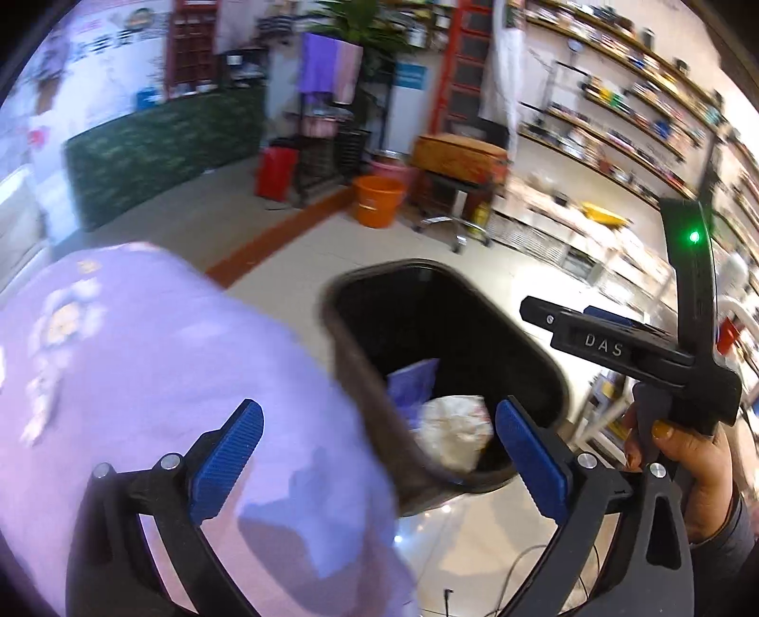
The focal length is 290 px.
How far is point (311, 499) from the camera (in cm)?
13.9
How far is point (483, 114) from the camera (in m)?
1.42
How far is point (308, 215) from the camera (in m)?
1.50
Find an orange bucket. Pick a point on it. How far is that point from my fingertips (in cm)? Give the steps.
Where the fingertips would meet: at (381, 395), depth ≈ 13.1 cm
Orange bucket: at (378, 196), depth ≈ 152.8 cm
Forward = object depth − fingertip depth = 152.8 − 13.1 = 139.7 cm
Right of the fingertips ≈ -2.0 cm
Down from the fingertips ≈ -72.2 cm
Total distance = √(forward² + right² + down²) = √(139.7² + (-2.0)² + (-72.2)²) = 157.3 cm
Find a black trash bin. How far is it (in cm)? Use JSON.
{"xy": [393, 315], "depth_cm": 43.3}
